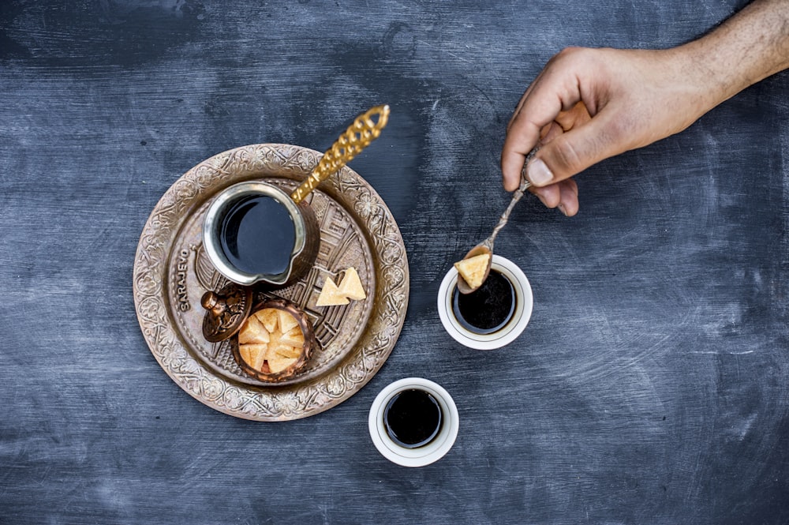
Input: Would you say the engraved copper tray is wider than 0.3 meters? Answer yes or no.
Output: no
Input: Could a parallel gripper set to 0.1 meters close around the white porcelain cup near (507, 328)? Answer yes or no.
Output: yes
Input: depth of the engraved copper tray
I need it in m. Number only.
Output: 0.493
